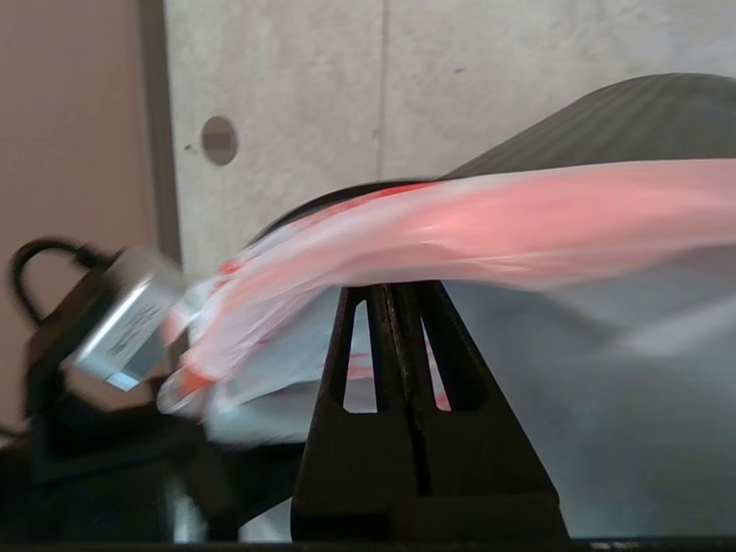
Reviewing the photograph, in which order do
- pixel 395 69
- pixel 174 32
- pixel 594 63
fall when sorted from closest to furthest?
pixel 594 63, pixel 395 69, pixel 174 32

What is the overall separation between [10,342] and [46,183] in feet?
0.560

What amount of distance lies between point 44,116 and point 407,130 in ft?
1.224

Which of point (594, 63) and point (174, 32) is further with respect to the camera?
point (174, 32)

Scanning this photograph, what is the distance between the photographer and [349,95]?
1.652 feet

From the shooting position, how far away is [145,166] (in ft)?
1.986

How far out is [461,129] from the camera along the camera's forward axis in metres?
0.449

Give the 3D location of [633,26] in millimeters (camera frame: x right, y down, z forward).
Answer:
(196, -184, 368)

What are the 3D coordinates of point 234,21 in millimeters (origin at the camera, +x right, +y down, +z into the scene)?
(-152, -288, 551)

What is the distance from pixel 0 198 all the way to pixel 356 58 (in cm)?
37.9

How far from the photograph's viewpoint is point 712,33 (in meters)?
0.348

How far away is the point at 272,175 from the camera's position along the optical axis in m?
0.567

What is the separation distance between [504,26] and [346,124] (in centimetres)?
17.5

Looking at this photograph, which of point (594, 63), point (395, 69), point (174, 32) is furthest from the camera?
point (174, 32)

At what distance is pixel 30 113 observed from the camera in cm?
48.0

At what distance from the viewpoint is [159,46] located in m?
0.593

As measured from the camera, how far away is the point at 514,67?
0.414 metres

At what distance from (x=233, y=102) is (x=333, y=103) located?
0.138 m

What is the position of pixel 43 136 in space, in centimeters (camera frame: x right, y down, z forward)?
(-33.7, -14.5, 49.5)

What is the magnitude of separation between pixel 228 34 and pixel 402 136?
0.252 metres

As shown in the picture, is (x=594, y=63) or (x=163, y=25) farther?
(x=163, y=25)

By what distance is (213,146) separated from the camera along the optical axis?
599mm

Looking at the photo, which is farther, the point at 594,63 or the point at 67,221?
the point at 67,221
